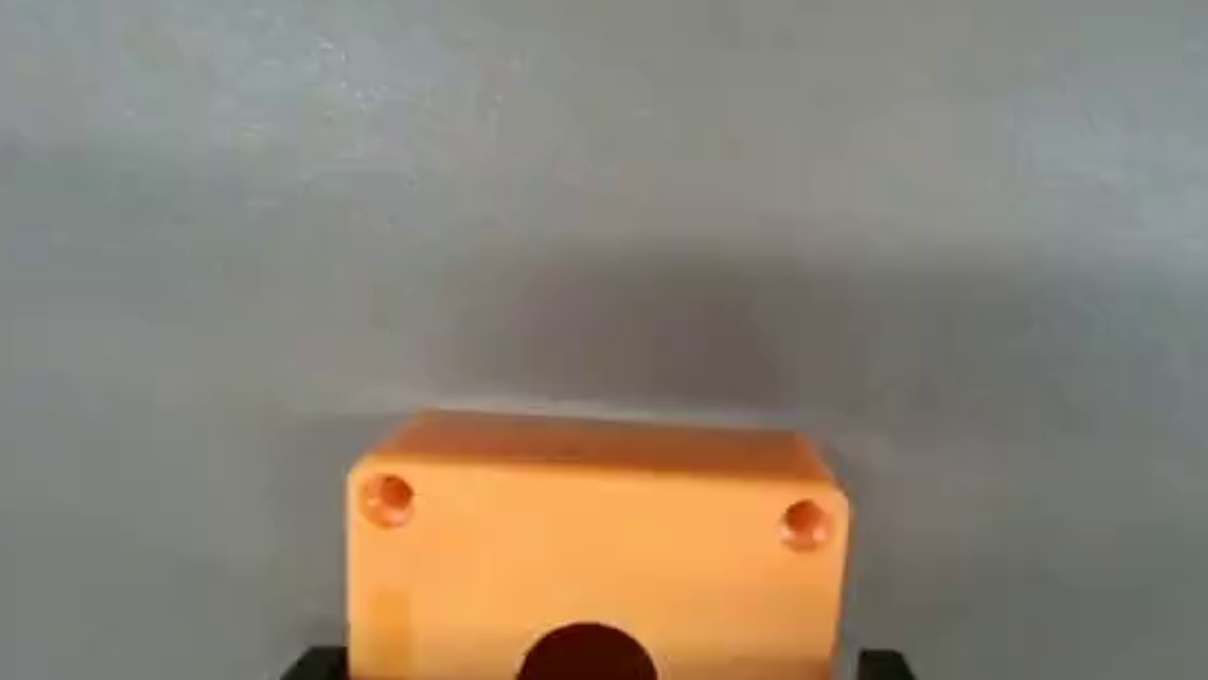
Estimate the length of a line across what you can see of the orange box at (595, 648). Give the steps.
Physical size ~ 7.7 cm
Edge pixels: (346, 636), (837, 660)
Apparent size = sqrt((837 - 346)**2 + (660 - 636)**2) = 492 px
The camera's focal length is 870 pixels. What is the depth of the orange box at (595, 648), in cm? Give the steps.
Distance from the camera = focal length * physical size / apparent size = 870 * 7.7 / 492 = 13.6 cm
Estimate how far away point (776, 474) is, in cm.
13.5
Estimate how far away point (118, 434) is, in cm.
15.9
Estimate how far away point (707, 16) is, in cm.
14.8
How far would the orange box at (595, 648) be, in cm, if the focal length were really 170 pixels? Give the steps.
Distance from the camera = focal length * physical size / apparent size = 170 * 7.7 / 492 = 2.7 cm
